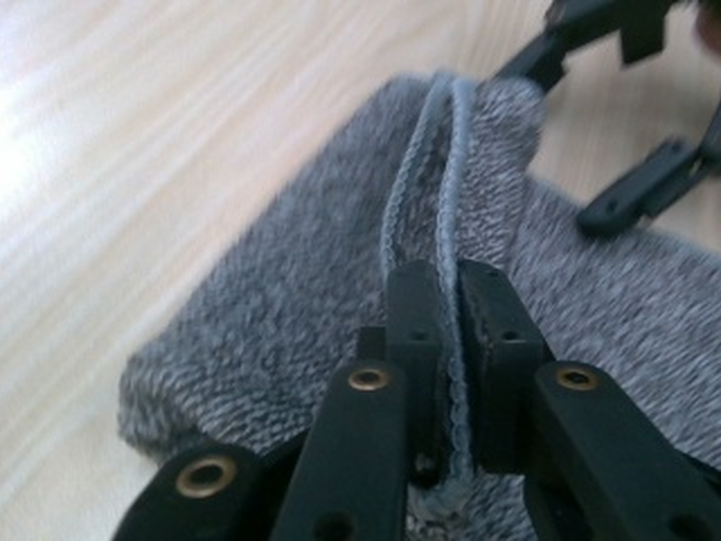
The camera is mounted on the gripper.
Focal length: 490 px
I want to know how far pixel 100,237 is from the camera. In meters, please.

~0.158 meters.

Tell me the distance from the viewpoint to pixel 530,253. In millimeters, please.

~166 millimeters.

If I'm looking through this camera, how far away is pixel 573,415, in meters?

~0.061 meters.

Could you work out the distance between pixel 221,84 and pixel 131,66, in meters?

~0.036 meters.

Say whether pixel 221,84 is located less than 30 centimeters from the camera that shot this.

Yes.

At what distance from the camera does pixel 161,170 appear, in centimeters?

~17.6 centimeters.

